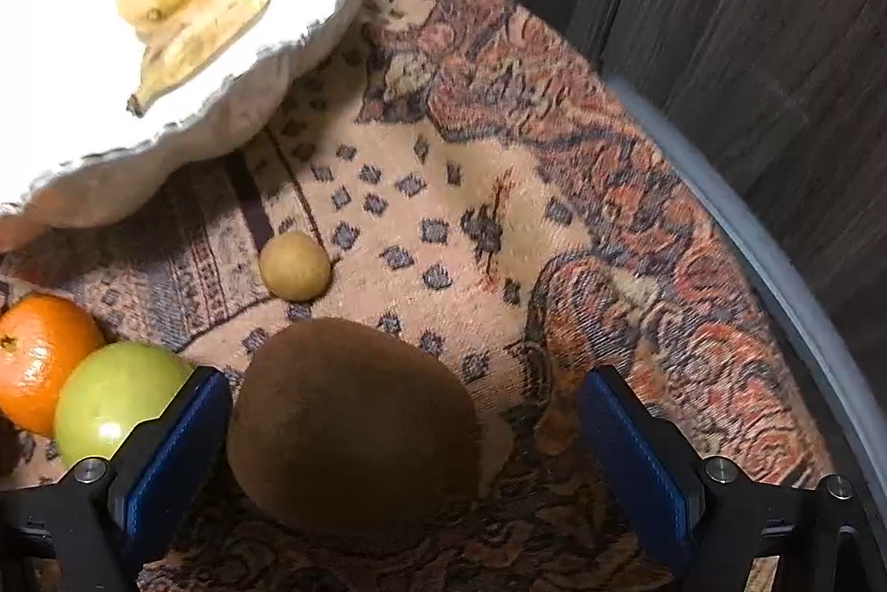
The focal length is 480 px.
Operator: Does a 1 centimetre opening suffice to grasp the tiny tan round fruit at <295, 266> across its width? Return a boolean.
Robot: False
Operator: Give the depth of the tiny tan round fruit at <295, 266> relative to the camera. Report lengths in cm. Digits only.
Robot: 14.5
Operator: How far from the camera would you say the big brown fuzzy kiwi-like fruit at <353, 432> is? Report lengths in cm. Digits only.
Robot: 9.3
